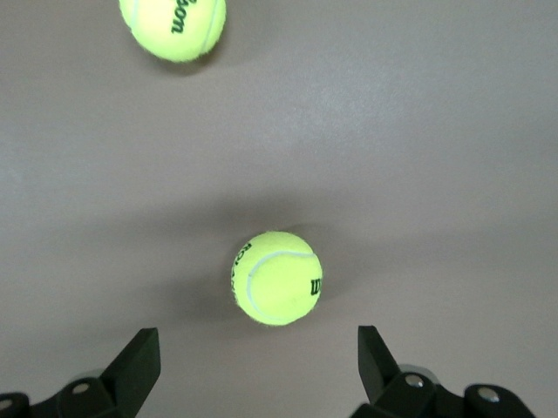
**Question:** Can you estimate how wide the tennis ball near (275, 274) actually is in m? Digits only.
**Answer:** 0.064

